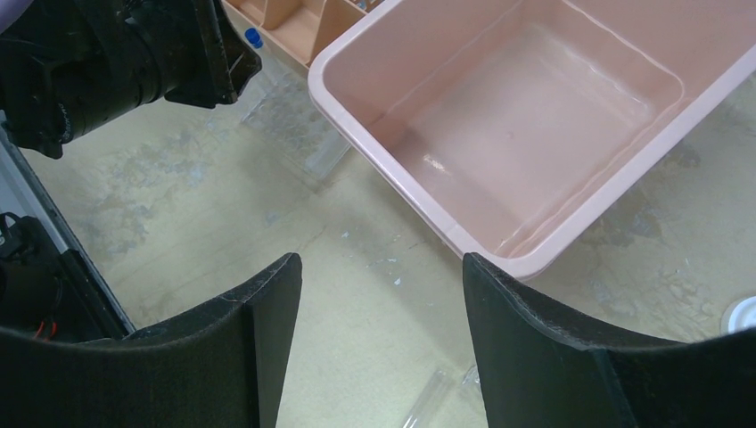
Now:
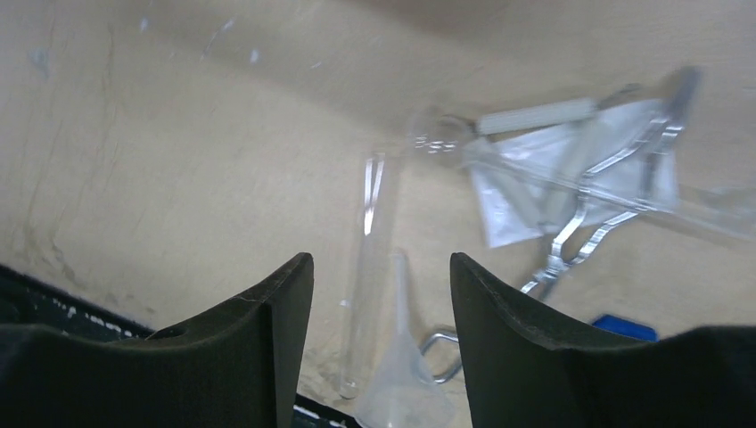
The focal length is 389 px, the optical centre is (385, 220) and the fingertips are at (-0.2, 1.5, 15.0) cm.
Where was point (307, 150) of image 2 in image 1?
[398, 347]
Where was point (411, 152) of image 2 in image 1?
[462, 380]
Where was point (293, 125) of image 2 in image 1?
[398, 328]
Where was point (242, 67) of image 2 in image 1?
[387, 283]
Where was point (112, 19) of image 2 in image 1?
[329, 223]
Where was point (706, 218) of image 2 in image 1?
out of view
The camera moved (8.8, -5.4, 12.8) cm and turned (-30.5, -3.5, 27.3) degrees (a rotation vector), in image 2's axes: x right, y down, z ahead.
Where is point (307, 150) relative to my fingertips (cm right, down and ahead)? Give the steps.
Match in image 1: (398, 347)
Lens distortion: small
Corrected for the turn = (398, 347) rotated by (30.5, 3.5, -27.3) degrees = (428, 116)
Disparity in x = 428 − 307 = 121 px
Pixels from centre = 428 − 385 = 43 px
Depth = (focal length × move right − pixels from centre × move ahead) ÷ disparity = (389 × 8.8 − 43 × 12.8) ÷ 121 = (3423.2 − 550.4) ÷ 121 = 2872.8 ÷ 121 = 23.7 cm
Right of the camera = (x − centre x) × depth ÷ focal length = (307 − 385) × 23.7 ÷ 389 = -4.8 cm
Down from the camera = (y − centre y) × depth ÷ focal length = (150 − 220) × 23.7 ÷ 389 = -4.3 cm
Offset = (right, down, depth) − fingertips = (-4.8, -4.3, 23.7) − (-0.2, 1.5, 15.0) = (-4.6, -5.8, 8.7) cm
Would the fingertips close on that exact spot? no
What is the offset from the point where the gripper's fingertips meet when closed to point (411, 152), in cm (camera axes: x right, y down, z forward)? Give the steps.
Match in image 1: (462, 380)
Lens distortion: small
Corrected for the turn = (462, 380) rotated by (30.5, 3.5, -27.3) degrees = (498, 116)
Disparity in x = 498 − 411 = 87 px
Pixels from centre = 498 − 385 = 113 px
Depth = (focal length × move right − pixels from centre × move ahead) ÷ disparity = (389 × 8.8 − 113 × 12.8) ÷ 87 = (3423.2 − 1446.4) ÷ 87 = 1976.8 ÷ 87 = 22.7 cm
Right of the camera = (x − centre x) × depth ÷ focal length = (411 − 385) × 22.7 ÷ 389 = 1.5 cm
Down from the camera = (y − centre y) × depth ÷ focal length = (152 − 220) × 22.7 ÷ 389 = -4.0 cm
Offset = (right, down, depth) − fingertips = (1.5, -4.0, 22.7) − (-0.2, 1.5, 15.0) = (1.7, -5.5, 7.7) cm
Would the fingertips close on that exact spot? no
